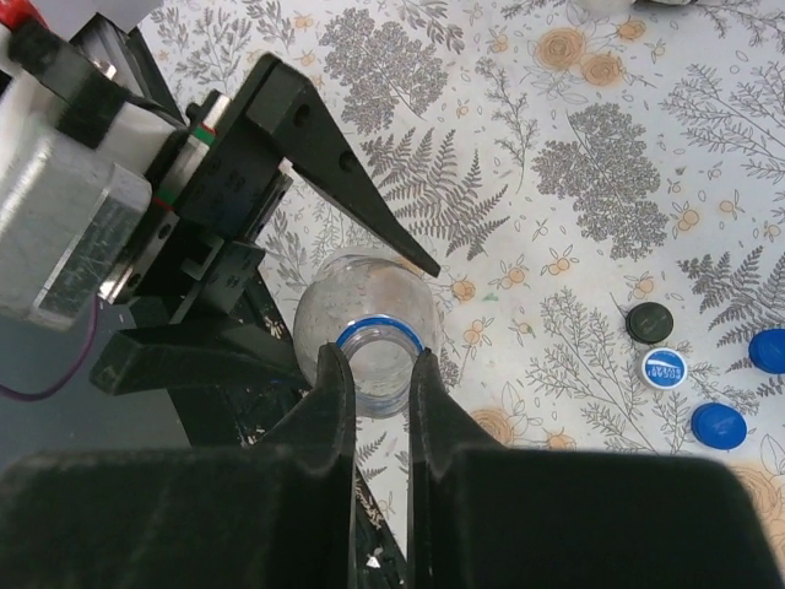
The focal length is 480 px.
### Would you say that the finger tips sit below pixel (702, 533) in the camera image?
no

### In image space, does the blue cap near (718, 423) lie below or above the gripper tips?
below

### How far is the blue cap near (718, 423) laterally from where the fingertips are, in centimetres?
22.0cm right

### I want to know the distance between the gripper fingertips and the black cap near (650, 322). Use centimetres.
approximately 26.7cm

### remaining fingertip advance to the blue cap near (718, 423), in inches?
approximately 2.4in

